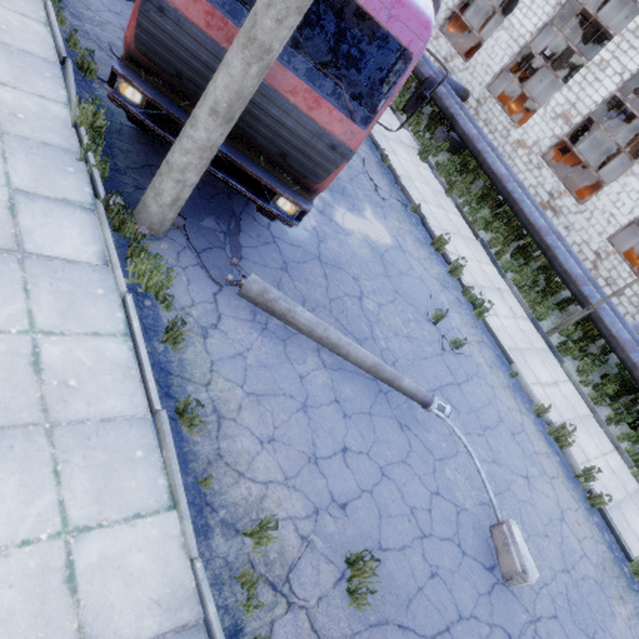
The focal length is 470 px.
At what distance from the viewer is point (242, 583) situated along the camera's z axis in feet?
13.9

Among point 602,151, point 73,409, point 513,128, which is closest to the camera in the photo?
point 73,409

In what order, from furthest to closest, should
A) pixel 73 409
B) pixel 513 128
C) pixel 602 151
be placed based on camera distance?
pixel 602 151 → pixel 513 128 → pixel 73 409

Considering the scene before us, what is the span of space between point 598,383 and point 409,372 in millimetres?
8253

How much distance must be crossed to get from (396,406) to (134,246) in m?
4.56

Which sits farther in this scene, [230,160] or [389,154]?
[389,154]

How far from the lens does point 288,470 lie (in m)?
5.46

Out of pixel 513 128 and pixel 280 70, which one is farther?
pixel 513 128

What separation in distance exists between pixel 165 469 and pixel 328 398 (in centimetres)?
276

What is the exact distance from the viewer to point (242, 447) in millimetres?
5247

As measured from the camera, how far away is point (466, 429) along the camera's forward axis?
8494 millimetres

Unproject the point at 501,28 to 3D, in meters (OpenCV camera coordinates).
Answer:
(7.78, -12.46, 22.68)

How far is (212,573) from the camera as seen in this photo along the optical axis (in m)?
4.17

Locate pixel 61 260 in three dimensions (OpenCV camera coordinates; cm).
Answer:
(-293, -66, 523)

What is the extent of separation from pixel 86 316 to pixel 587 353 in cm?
1402

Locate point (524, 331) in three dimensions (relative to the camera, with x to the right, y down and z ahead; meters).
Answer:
(5.44, 0.39, 13.28)

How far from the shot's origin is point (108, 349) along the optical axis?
4.92 meters

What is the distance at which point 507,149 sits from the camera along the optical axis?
22.0m

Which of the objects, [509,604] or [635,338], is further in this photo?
[635,338]

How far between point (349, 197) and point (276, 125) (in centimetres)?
549

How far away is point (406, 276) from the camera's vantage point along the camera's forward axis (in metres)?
10.7

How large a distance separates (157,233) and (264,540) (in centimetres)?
423

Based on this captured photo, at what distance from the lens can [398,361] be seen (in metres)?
8.43
